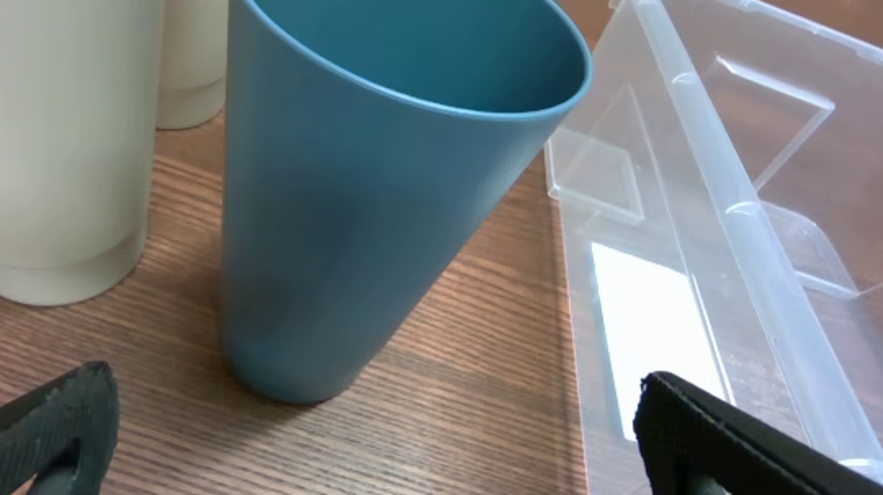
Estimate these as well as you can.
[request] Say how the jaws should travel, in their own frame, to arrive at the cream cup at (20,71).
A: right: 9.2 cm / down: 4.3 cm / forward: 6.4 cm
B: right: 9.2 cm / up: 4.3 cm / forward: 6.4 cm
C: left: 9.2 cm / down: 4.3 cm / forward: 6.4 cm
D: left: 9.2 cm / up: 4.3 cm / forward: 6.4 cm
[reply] D
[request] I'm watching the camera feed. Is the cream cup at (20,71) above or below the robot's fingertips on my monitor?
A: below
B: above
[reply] B
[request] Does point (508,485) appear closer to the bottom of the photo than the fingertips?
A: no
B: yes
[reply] B
